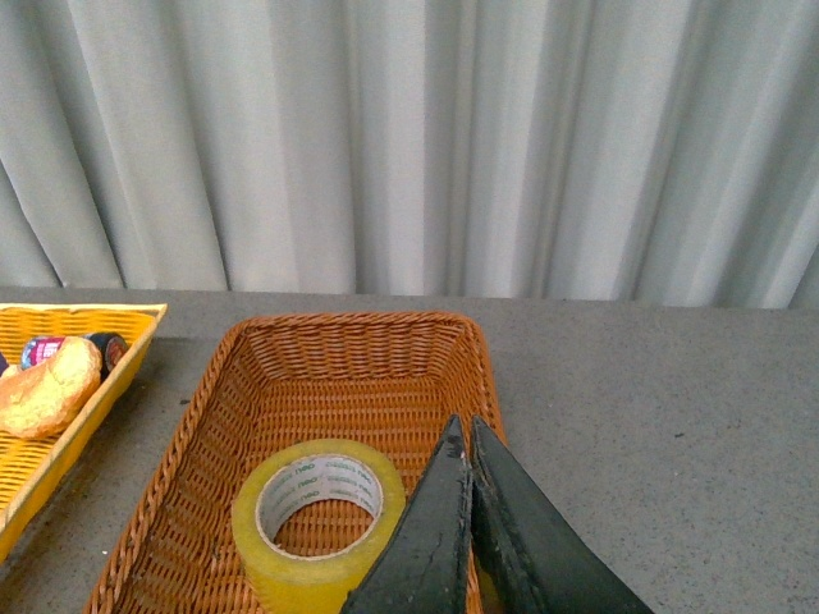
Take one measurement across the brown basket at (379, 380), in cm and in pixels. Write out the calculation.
Actual size ~ 34.1 cm
Edge pixels: (101, 574), (462, 315)
Size in pixels = sqrt((462 - 101)**2 + (574 - 315)**2) = 444 px
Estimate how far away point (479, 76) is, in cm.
55.7
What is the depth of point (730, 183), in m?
0.571
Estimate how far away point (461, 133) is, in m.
0.593
